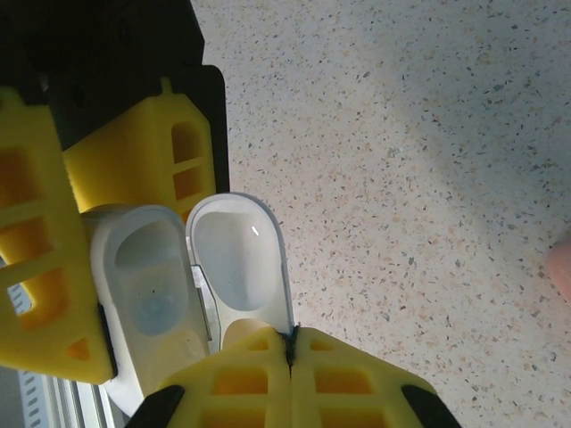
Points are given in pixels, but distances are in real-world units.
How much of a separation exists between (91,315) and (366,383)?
0.058 metres

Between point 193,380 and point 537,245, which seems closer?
point 193,380

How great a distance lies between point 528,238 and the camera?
0.192 meters

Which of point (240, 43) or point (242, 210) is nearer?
point (242, 210)

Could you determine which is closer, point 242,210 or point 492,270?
point 242,210

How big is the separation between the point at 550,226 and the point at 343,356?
17.6cm

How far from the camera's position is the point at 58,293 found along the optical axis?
6.8 cm

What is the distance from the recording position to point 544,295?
7.25 inches

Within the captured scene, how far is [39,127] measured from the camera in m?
0.058

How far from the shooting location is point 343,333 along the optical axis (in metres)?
0.229

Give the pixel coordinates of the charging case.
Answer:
(147,294)

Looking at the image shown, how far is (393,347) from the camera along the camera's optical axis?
0.214 meters

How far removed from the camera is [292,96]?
0.911 feet

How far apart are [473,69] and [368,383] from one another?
0.222 m

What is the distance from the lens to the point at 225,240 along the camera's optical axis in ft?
0.294

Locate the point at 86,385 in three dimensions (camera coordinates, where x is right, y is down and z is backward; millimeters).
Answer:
(-191, 160, -329)

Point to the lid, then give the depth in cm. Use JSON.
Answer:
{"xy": [239, 254], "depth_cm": 9.0}

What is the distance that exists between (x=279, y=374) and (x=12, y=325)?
0.048 meters

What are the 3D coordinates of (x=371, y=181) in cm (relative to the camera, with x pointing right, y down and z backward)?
(5.8, -2.5, -23.7)
